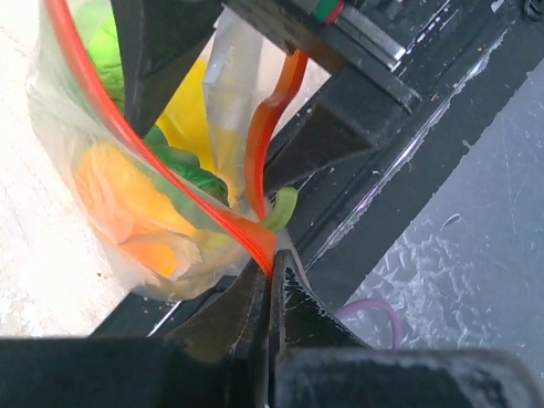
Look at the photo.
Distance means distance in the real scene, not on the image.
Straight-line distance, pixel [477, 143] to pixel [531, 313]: 18.5 centimeters.
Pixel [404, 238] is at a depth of 39.4 centimeters.
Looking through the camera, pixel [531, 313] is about 42.8 centimeters away.
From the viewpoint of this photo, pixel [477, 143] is 40.7 centimeters away.
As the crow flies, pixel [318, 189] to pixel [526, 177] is 22.3 centimeters.
